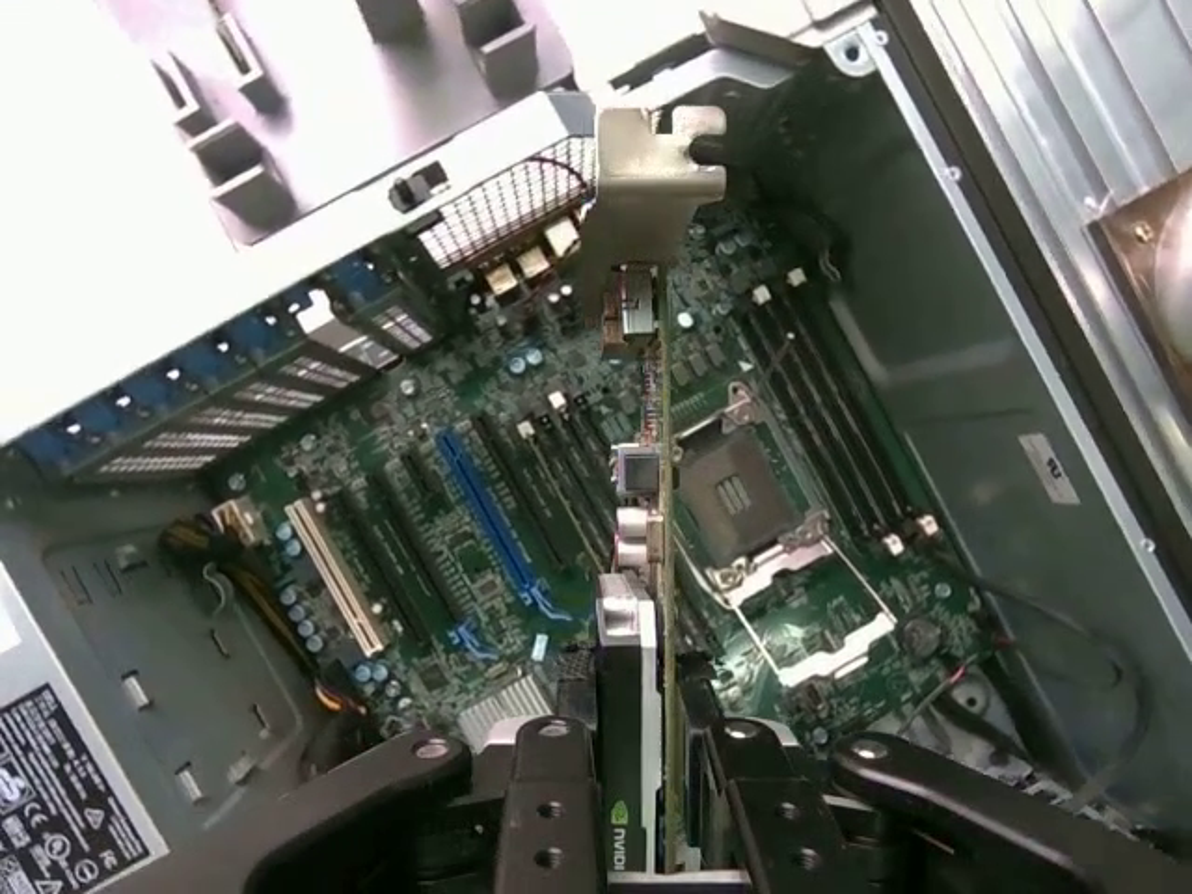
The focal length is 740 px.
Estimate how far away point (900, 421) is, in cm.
37.9
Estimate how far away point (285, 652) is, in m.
0.367
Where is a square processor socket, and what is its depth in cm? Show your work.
Pixel: (731, 492)
Endpoints: (698, 436), (762, 548)
Size in pixels = √((762 - 698)² + (548 - 436)²) = 129 px
Real size ≈ 6.7 cm
Distance from the camera = focal length · real size / size in pixels = 740 · 6.7 / 129 = 38.4 cm
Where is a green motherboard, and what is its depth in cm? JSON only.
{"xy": [453, 479], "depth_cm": 37.7}
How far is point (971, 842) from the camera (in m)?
0.085
